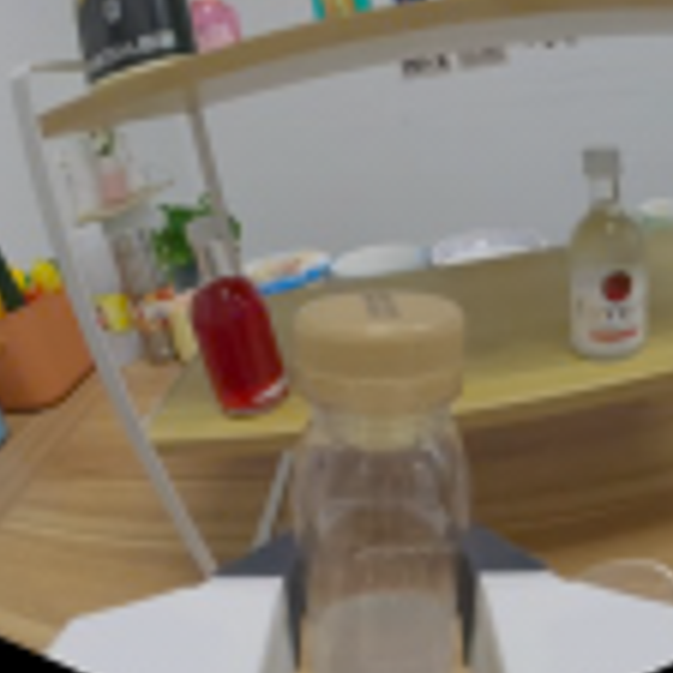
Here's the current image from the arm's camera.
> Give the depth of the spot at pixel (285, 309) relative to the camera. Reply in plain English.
About 39 centimeters from the camera.
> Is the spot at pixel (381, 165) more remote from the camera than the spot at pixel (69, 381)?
yes
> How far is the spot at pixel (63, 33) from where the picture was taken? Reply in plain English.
I'd say 120 centimeters.
